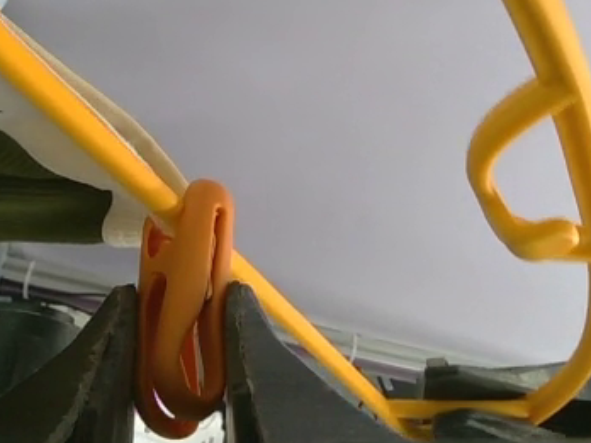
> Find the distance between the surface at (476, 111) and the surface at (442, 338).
324 mm
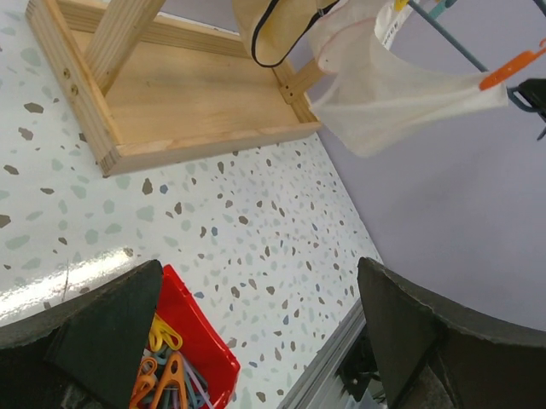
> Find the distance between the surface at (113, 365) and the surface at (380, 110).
426 mm
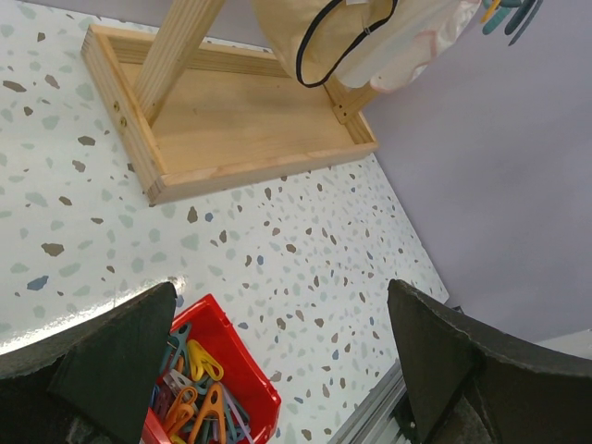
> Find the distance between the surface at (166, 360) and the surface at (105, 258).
134 mm
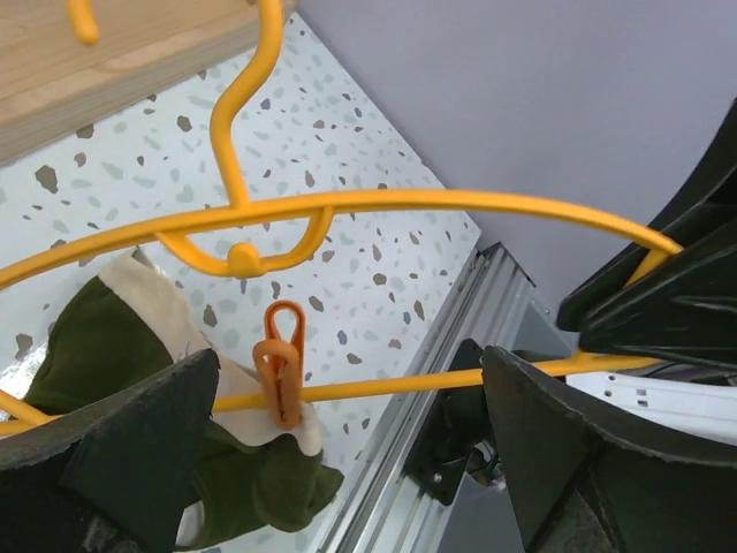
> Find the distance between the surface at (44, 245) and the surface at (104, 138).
117 mm
